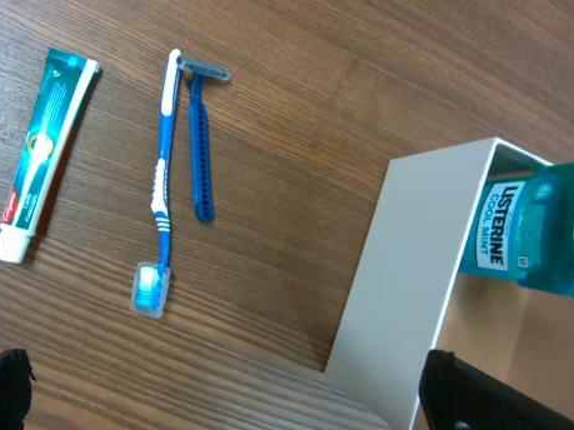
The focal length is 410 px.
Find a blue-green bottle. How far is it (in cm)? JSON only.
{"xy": [548, 233], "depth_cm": 22.2}
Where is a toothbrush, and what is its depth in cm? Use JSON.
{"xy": [154, 274], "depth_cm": 28.1}
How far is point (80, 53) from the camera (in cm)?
28.0
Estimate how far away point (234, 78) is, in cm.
30.6
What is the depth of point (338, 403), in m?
0.329
